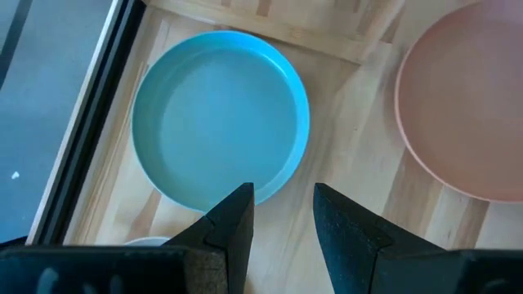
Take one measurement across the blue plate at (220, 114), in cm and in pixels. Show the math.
Physical span ≈ 18.8 cm
Edges: (131, 135), (308, 105)
Span in the image = √((308 - 131)² + (135 - 105)²) = 180 px
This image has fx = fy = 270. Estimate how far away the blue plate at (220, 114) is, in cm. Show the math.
Distance = focal length × physical span / span in the image = 270 × 18.8 / 180 = 28.2 cm
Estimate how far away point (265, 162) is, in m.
0.28
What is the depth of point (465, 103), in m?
0.26
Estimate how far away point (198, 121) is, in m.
0.29
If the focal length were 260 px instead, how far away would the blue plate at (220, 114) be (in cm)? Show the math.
Distance = focal length × physical span / span in the image = 260 × 18.8 / 180 = 27.2 cm
